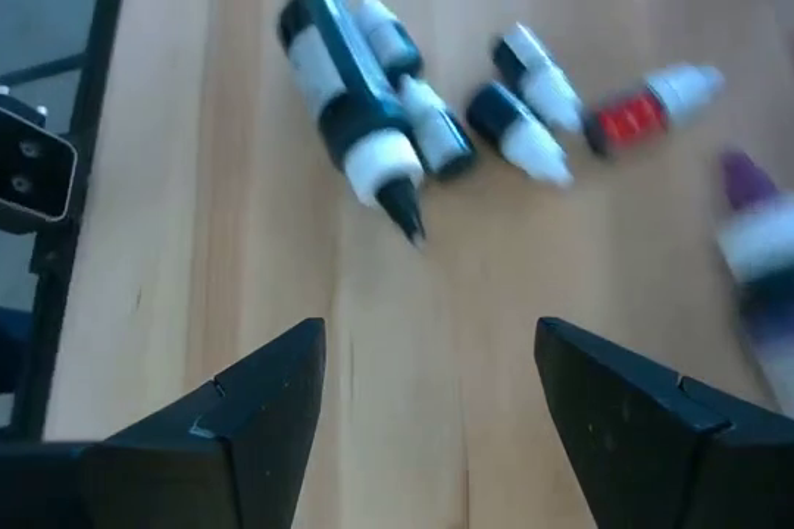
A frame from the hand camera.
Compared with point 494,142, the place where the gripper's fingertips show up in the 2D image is lower.
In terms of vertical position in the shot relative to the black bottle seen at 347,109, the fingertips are further down.
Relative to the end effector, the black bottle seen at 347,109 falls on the left.
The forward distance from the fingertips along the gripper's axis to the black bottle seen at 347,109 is 9.4 cm.
